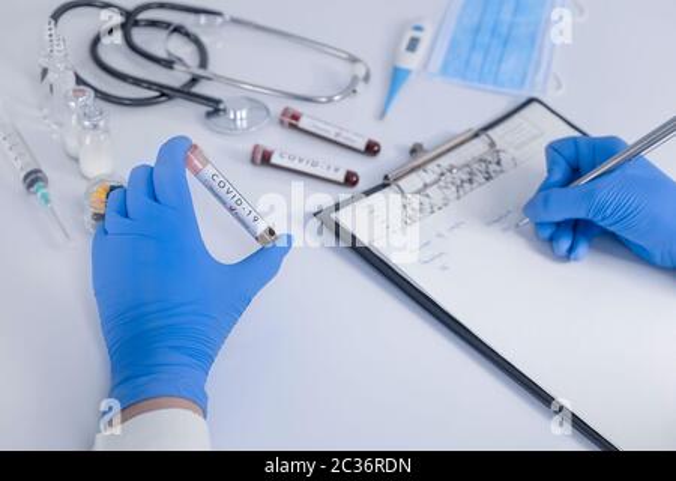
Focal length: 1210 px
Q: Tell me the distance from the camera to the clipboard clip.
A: ~93.2 centimetres
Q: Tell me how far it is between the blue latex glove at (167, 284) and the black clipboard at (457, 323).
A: ~20.3 centimetres
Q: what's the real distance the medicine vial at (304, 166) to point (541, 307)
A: ~20.7 centimetres
